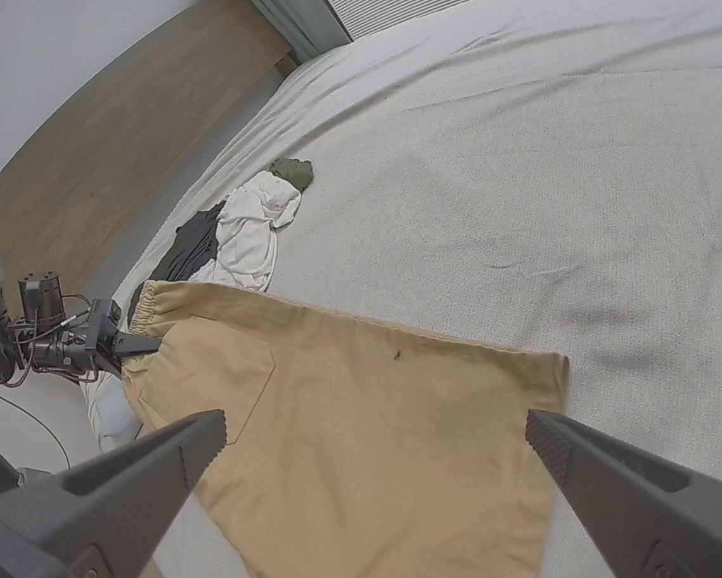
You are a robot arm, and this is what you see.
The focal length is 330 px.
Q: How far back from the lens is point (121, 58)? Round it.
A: Close to 75 cm.
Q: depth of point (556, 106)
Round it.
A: That's 33 cm.
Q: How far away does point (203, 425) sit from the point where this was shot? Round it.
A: 9 cm or so.
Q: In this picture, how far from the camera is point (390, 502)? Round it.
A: Approximately 22 cm.
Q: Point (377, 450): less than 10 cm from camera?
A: No.
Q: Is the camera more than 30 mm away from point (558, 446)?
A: Yes.
